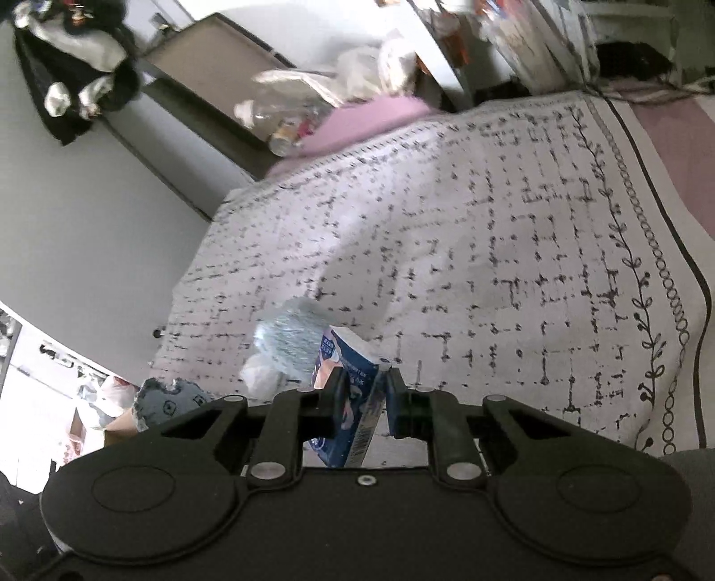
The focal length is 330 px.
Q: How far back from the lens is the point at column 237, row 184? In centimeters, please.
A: 132.3 centimeters
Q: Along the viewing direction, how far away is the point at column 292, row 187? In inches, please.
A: 20.1 inches
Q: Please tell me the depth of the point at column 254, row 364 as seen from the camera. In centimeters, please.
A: 33.2 centimeters
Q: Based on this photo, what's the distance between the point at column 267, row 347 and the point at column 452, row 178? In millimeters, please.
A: 262 millimeters
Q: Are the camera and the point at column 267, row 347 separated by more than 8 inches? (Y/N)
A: Y
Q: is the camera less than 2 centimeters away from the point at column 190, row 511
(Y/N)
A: N
